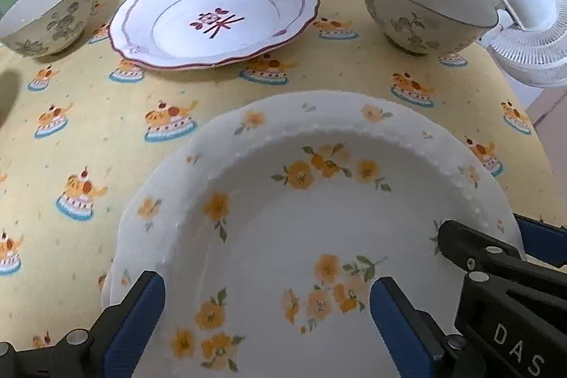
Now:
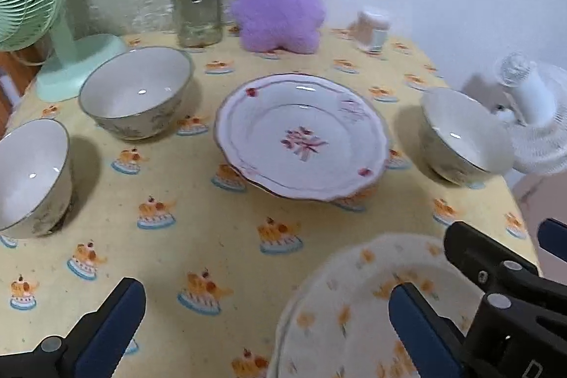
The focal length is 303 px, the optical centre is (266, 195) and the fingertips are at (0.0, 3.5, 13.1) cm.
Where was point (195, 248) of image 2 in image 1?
[80, 147]
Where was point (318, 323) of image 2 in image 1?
[166, 214]
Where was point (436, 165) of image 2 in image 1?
[389, 28]
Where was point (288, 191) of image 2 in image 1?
[169, 61]
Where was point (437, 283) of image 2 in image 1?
[383, 163]
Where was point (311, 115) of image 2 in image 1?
out of view
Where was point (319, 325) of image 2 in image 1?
[170, 218]
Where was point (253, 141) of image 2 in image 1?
[158, 29]
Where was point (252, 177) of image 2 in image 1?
[132, 55]
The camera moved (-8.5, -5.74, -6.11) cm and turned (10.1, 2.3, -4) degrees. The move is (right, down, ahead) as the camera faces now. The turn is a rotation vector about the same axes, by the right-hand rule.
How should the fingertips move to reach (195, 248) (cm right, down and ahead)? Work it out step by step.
Match in image 1: (80, 147)
Lens distortion: too large to triangulate
Estimated depth ≈ 25.3 cm
Right of the camera ≈ -6.1 cm
Down from the camera ≈ 4.6 cm
From the fingertips = (right, down, depth) - fingertips = (-6.1, 4.6, 25.3) - (0.0, 3.5, 13.1) = (-6.1, 1.1, 12.2) cm
Would the fingertips close on that exact spot? no
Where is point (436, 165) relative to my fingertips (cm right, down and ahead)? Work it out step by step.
Match in image 1: (389, 28)
Lens distortion: too large to triangulate
Estimated depth ≈ 28.1 cm
Right of the camera ≈ 17.9 cm
Down from the camera ≈ -3.1 cm
From the fingertips = (right, down, depth) - fingertips = (17.9, -3.1, 28.1) - (0.0, 3.5, 13.1) = (17.9, -6.6, 15.0) cm
Would the fingertips close on that exact spot? no
